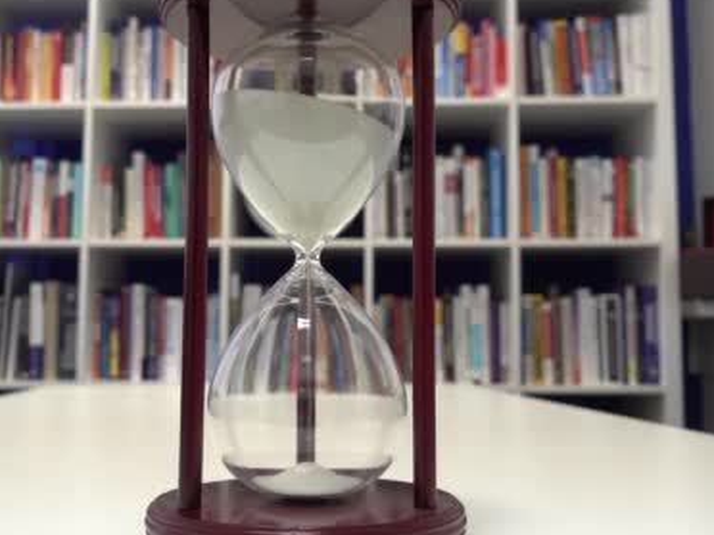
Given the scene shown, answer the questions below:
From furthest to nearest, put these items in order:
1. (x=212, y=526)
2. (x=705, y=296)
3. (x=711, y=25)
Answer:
(x=711, y=25)
(x=705, y=296)
(x=212, y=526)

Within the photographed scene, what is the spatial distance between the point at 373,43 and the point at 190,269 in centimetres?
19

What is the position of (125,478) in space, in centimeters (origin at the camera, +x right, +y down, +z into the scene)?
(-17, 15, 66)

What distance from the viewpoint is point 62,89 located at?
2702mm

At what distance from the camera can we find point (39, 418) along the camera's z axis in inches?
43.7

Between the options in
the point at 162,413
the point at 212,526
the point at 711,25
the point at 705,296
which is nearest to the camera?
the point at 212,526

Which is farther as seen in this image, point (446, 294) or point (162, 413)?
point (446, 294)

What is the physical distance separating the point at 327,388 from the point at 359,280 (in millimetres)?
2469

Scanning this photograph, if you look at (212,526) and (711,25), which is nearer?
(212,526)

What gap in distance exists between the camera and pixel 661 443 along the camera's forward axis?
0.90 metres

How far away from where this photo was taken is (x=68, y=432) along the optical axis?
3.18 ft

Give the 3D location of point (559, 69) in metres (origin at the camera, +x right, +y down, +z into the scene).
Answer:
(0.60, -0.58, 2.73)

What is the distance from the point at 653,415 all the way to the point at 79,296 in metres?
1.70

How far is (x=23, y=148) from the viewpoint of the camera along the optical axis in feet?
9.97

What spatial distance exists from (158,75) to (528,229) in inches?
46.4

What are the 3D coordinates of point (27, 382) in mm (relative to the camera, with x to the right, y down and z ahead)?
(-956, 335, 2616)

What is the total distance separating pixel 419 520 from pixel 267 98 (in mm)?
228

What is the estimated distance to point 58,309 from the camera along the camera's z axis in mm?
2669

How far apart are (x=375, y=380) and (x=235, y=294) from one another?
214cm

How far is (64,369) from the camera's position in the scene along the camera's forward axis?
2635 millimetres

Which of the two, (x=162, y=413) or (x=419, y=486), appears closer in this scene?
(x=419, y=486)

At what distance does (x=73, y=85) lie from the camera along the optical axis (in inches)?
106

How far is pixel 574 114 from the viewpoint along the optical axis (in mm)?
2771
